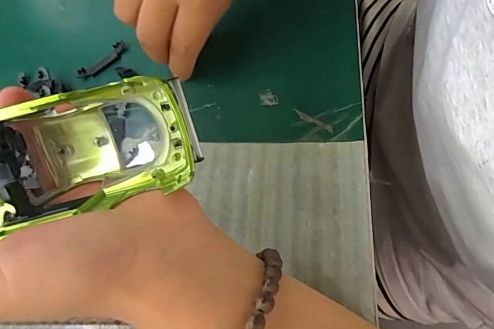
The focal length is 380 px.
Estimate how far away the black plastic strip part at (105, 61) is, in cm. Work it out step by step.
Edge pixels: (80, 78), (127, 44)
Actual size ≈ 4.3 cm
Size in pixels = √((127 − 80)² + (78 − 44)²) = 58 px
Distance from the camera = focal length × actual size / size in pixels = 380 × 4.3 / 58 = 28.2 cm
